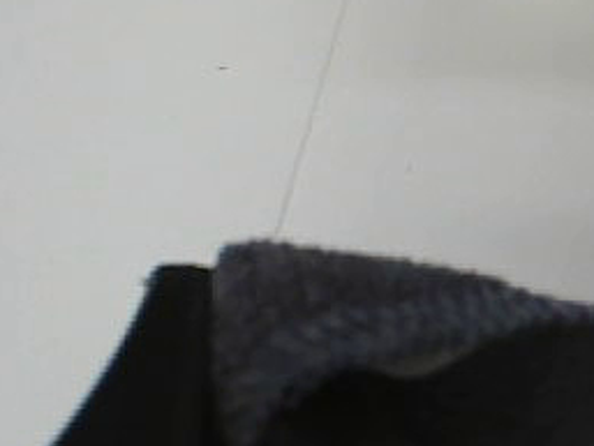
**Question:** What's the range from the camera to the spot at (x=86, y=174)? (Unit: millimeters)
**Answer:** The camera is 906 millimeters from the spot at (x=86, y=174).

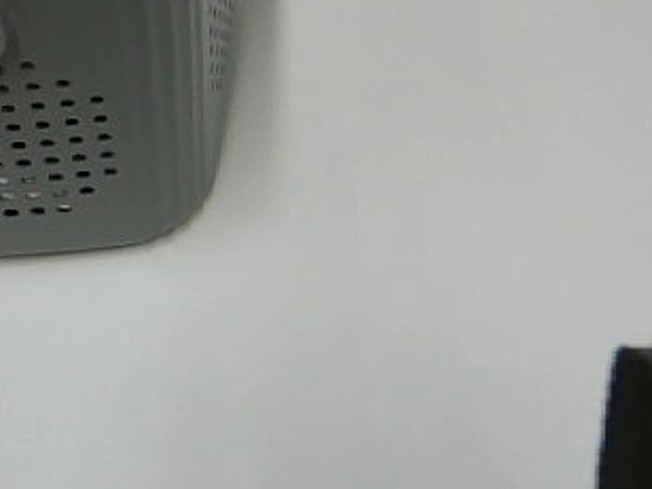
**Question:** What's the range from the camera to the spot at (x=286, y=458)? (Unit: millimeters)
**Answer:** The camera is 392 millimeters from the spot at (x=286, y=458).

